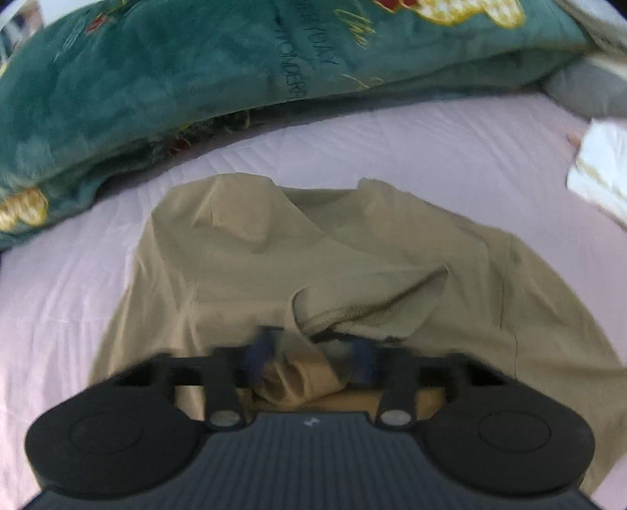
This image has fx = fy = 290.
<question>Check which of the spot at (164, 50) and the spot at (508, 216) is farther from the camera.</question>
<answer>the spot at (164, 50)</answer>
<question>Check which of the spot at (485, 445) and the spot at (551, 365) is farther from the camera.</question>
<answer>the spot at (551, 365)</answer>
<question>Check which of the spot at (482, 168) and the spot at (178, 135) is farther from the camera.</question>
<answer>the spot at (178, 135)</answer>
<question>How much distance separates the camera from the spot at (310, 163), in millimeters?</question>
<answer>320mm</answer>
<question>Could you work out the distance between the spot at (178, 135) and the spot at (508, 216), in millimeters?</question>
<answer>456mm</answer>
<question>distance from the spot at (310, 163) to the spot at (482, 168), in millimeters?</question>
<answer>197mm</answer>
